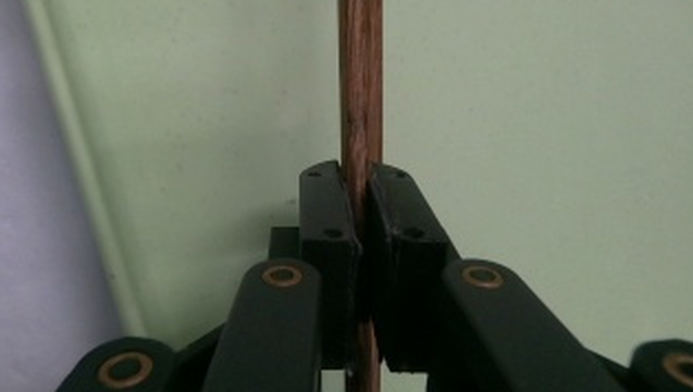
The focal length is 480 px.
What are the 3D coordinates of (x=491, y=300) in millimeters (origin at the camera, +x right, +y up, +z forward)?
(20, -15, 70)

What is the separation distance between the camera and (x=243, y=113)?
11.0cm

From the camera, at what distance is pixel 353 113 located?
0.095 metres

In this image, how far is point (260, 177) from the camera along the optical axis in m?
0.111

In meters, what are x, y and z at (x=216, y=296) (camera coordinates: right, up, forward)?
(-0.028, -0.022, 0.102)

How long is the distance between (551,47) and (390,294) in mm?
138

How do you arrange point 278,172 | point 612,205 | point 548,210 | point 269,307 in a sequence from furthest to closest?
1. point 612,205
2. point 548,210
3. point 278,172
4. point 269,307

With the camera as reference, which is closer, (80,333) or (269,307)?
(269,307)

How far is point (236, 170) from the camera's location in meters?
0.108

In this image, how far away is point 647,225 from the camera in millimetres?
199

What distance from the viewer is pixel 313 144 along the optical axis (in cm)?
12.0

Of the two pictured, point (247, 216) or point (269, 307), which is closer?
point (269, 307)

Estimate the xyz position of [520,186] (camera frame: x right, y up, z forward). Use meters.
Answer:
(0.056, 0.003, 0.160)

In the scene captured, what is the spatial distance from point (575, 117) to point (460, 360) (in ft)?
0.452

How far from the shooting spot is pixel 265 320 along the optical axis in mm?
62

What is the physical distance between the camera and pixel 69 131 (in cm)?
8.6

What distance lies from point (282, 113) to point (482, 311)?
0.228 feet

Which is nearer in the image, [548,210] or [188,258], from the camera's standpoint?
[188,258]

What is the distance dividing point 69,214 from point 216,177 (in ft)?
0.102

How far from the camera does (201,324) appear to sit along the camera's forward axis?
9.9 cm

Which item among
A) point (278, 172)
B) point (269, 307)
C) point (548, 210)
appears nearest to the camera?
point (269, 307)

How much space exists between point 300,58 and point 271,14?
1.3 cm
